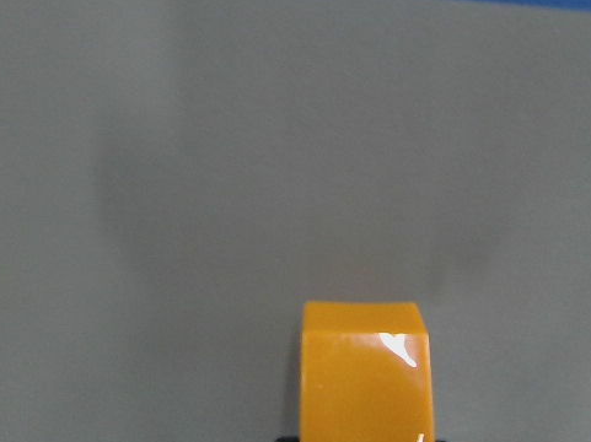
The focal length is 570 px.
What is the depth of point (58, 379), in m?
0.205
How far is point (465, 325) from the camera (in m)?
0.201
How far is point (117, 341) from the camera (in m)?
0.203
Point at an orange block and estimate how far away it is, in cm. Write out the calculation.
Position in the image: (365, 352)
Edge pixels: (301, 381), (430, 381)
Apparent size = 430 − 301 = 129 px
Actual size ≈ 3.2 cm
Distance from the camera = focal length × actual size / apparent size = 570 × 3.2 / 129 = 14.1 cm
